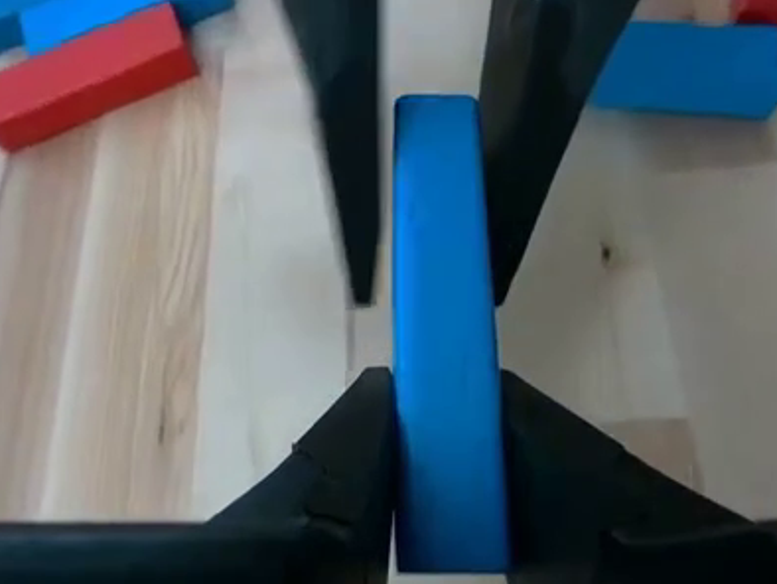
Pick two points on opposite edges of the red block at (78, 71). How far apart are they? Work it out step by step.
Real size: about 2.6 cm
Opposite edges: (67, 44), (96, 115)
Size in pixels = sqrt((96 - 67)^2 + (115 - 44)^2) = 77 px
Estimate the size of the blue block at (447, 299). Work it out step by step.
Real size: about 7.3 cm
Opposite edges: (444, 96), (452, 570)
Size in pixels = sqrt((452 - 444)^2 + (570 - 96)^2) = 474 px
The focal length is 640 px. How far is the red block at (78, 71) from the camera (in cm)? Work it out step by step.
Distance from the camera = focal length * real size / size in pixels = 640 * 2.6 / 77 = 21.6 cm
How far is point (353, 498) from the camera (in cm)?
6.4
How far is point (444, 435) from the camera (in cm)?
8.5
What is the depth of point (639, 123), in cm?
20.2
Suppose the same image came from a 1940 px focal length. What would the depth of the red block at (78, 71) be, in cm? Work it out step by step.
Distance from the camera = focal length * real size / size in pixels = 1940 * 2.6 / 77 = 65.5 cm
